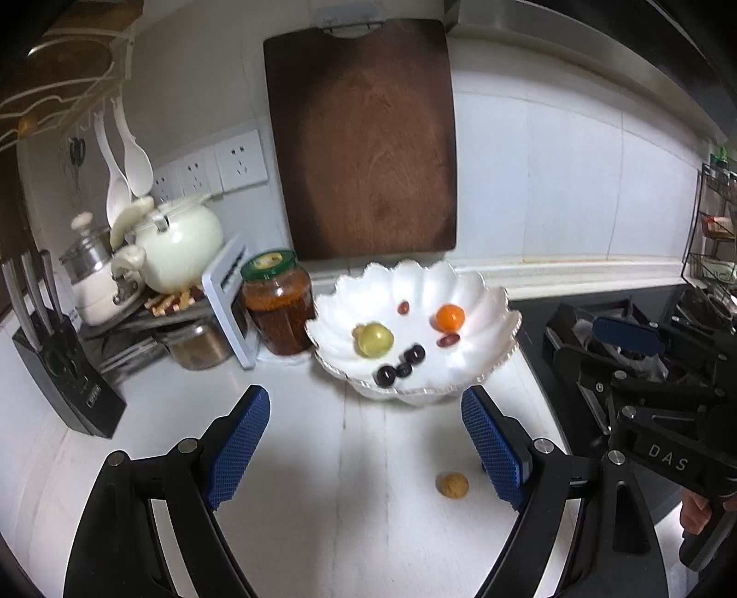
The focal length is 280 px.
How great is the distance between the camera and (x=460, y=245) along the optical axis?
0.472 meters

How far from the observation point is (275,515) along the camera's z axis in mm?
223

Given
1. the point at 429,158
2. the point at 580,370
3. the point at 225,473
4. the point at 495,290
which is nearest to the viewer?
the point at 225,473

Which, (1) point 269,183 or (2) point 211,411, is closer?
(2) point 211,411

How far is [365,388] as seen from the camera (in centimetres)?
27.4

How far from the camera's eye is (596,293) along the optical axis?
1.445ft

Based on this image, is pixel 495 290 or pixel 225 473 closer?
pixel 225 473

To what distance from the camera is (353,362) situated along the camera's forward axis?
0.372 meters

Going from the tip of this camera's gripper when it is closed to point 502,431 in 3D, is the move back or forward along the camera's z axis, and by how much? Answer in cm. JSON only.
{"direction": "back", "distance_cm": 5.1}

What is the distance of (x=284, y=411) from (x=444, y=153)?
419 millimetres

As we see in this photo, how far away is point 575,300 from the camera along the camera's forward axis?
43.3cm

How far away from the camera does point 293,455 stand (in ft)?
0.930

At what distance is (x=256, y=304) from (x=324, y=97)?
1.007 ft

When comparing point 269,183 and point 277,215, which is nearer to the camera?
point 269,183

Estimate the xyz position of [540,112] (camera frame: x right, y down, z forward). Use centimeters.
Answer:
(29.1, -33.5, 31.5)

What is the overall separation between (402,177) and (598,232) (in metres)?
0.443

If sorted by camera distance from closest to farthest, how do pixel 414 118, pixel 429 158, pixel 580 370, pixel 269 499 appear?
1. pixel 580 370
2. pixel 269 499
3. pixel 414 118
4. pixel 429 158

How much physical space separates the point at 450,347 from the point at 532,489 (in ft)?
1.097

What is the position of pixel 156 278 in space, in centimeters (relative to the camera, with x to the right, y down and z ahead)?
(-29.7, -4.8, 32.2)

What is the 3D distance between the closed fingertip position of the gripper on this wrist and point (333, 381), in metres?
0.251

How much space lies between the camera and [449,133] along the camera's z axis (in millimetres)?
334

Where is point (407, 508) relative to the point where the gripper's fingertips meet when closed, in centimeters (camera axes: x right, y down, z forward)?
(4.1, 15.3, 9.1)

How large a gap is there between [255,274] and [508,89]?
0.478 meters

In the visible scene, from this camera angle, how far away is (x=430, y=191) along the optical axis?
388mm

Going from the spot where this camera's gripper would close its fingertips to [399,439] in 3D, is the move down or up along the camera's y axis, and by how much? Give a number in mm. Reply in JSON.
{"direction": "down", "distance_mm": 106}

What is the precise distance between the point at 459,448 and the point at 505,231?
0.378 m

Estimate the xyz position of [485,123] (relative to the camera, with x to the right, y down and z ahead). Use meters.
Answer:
(0.189, -0.297, 0.343)
